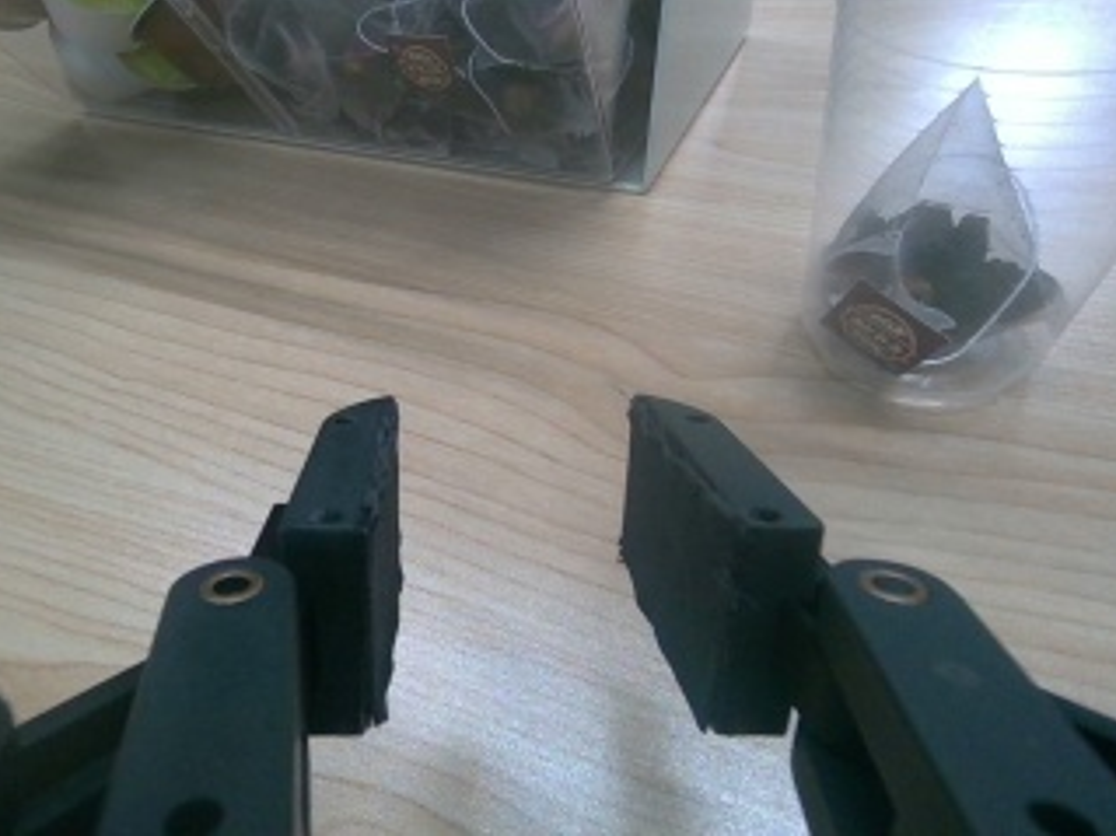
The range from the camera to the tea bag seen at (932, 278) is 14.5 cm.
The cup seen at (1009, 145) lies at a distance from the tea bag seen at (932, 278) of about 3.0 cm.
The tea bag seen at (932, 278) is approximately 4.1 cm in width.
